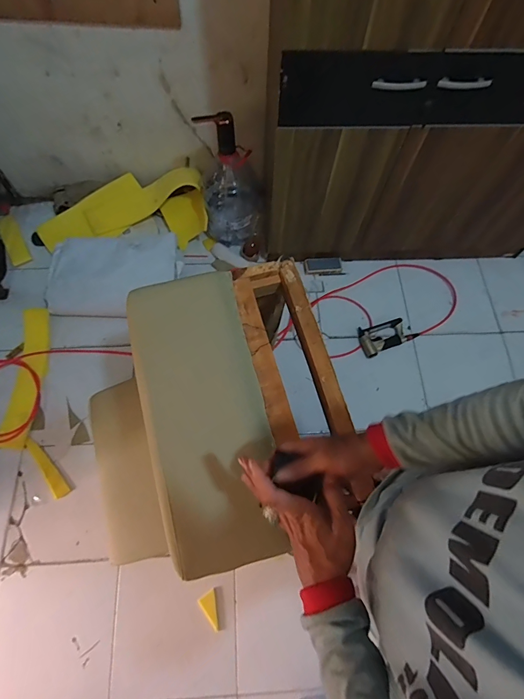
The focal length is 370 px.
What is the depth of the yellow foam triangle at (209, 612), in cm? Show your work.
Edges: (211, 589), (215, 632)
True span ≈ 14.1 cm
Span in pixels = √((215 − 211)² + (632 − 589)²) = 43 px
Distance = focal length × true span / span in pixels = 370 × 14.1 / 43 = 121.3 cm
